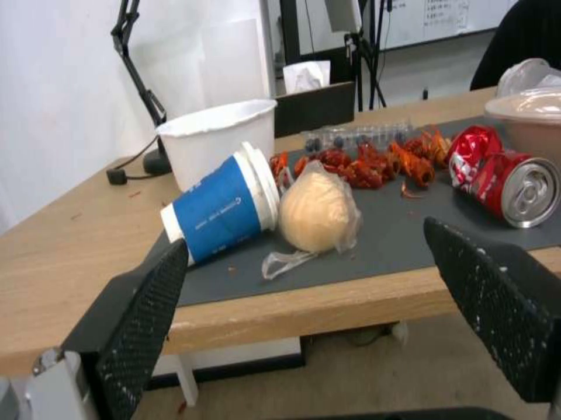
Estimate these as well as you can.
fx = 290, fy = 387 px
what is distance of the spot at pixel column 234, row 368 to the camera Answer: 1.184 m.
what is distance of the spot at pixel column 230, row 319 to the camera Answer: 0.256 m.
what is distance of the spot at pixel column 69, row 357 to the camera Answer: 0.064 m.
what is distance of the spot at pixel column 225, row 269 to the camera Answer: 0.315 m.
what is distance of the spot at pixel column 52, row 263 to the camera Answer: 0.405 m.
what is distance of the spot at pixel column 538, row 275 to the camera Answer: 0.077 m.
